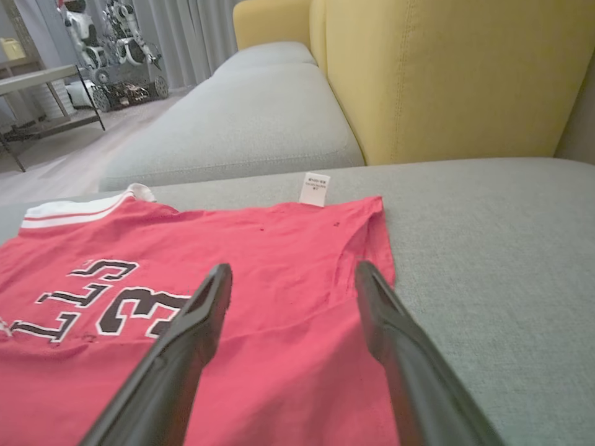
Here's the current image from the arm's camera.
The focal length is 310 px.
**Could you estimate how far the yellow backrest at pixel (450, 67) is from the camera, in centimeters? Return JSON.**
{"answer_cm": 45.5}

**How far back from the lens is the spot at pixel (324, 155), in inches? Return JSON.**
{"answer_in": 23.6}

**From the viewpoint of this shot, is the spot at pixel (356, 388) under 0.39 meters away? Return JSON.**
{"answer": true}

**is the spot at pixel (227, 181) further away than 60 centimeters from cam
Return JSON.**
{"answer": false}

